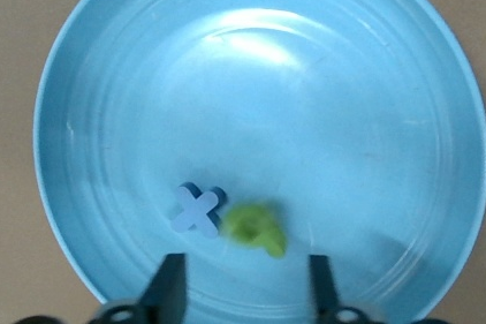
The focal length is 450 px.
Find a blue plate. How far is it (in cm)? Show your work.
Pixel: (255, 60)
Endpoints: (54, 229), (464, 57)
Span in pixels = sqrt((464 - 54)**2 + (229 - 57)**2) = 445 px
Actual span ~ 19.7 cm
Distance from the camera = focal length * actual span / span in pixels = 450 * 19.7 / 445 = 19.9 cm
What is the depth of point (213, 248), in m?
0.222
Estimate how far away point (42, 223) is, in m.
0.242
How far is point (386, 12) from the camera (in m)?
0.178
